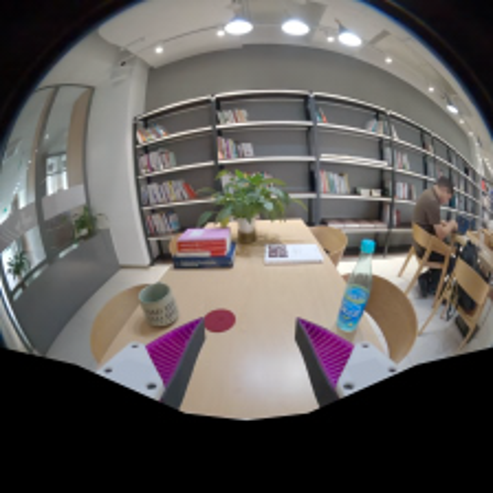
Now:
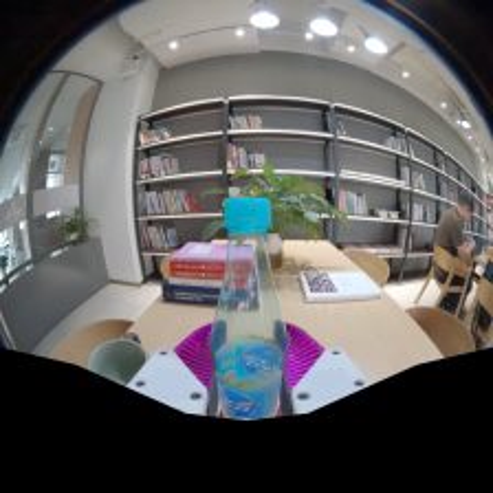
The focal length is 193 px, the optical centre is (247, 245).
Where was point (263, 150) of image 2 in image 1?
[249, 140]
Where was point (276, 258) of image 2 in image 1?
[251, 235]
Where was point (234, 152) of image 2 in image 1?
[223, 144]
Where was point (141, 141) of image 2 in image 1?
[139, 140]
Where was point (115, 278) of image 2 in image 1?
[125, 263]
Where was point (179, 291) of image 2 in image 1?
[184, 261]
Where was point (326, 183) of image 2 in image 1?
[309, 166]
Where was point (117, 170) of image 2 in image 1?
[120, 168]
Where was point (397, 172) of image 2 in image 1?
[380, 153]
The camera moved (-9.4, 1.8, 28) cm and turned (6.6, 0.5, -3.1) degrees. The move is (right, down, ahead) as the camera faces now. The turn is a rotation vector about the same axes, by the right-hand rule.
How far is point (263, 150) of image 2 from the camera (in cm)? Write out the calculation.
Same point in image 1: (249, 140)
Lens distortion: too large to triangulate
Depth ≈ 189.9 cm
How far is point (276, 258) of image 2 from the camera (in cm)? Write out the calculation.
Same point in image 1: (251, 235)
Lens distortion: small
Without the rotation = (251, 235) rotated by (-6.6, -0.5, 3.1) degrees = (249, 257)
Disparity in x = 249 − 276 = -27 px
Pixels from centre = 249 − 247 = 2 px
Depth = (focal length × move right − pixels from centre × move ahead) / disparity = (193 × (-9.4) − 2 × 28) / (-27) = (-1814.2 − 56) / (-27) = -1870.2 / (-27) = 69.3 cm
